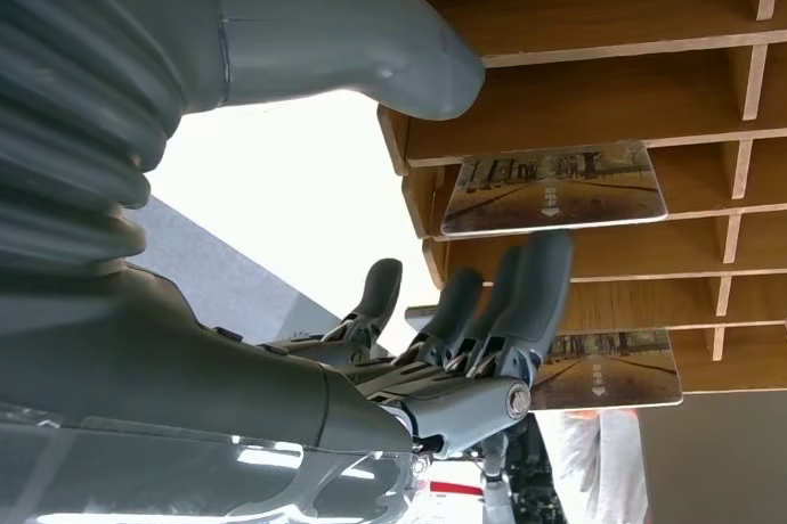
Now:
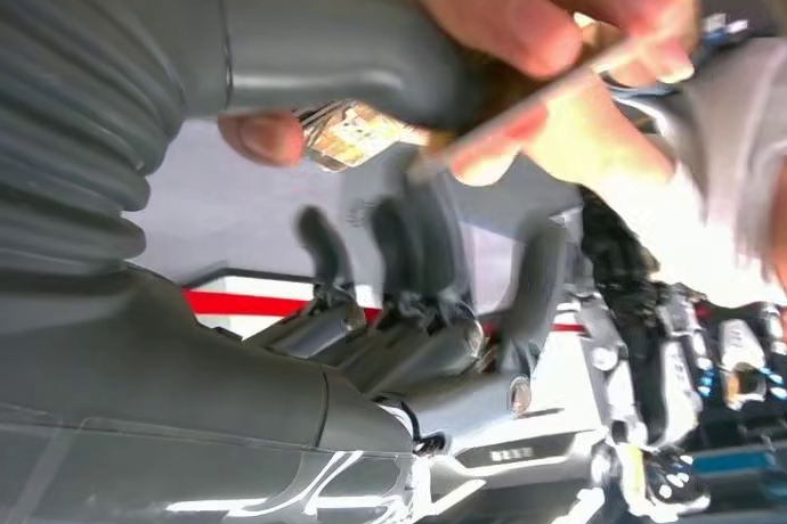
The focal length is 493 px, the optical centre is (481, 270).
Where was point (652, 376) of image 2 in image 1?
out of view
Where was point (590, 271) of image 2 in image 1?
[505, 450]
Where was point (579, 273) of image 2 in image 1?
[494, 450]
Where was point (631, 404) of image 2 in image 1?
out of view
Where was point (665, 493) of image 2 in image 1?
out of view
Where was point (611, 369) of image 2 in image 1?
out of view
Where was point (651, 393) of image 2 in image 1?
out of view
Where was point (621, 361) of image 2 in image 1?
out of view
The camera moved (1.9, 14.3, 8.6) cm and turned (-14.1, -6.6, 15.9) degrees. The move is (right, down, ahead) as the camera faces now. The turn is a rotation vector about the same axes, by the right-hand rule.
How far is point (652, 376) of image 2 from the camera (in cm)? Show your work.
Same point in image 1: out of view, so can't triangulate
Estimated depth: about 183.1 cm
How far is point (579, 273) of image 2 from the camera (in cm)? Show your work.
Same point in image 1: (494, 450)
Lens distortion: small
Without the rotation = (494, 450) rotated by (14.1, 6.6, -15.9) degrees = (579, 307)
Shift in y = 307 - 273 = 34 px
Pixels from centre = 307 - 270 = 37 px
Depth = (focal length * move down - pixels from centre * move ahead) / shift = (493 * 14.3 - 37 * 8.6) / 34 = (7049.9 - 318.2) / 34 = 6731.7 / 34 = 198.0 cm
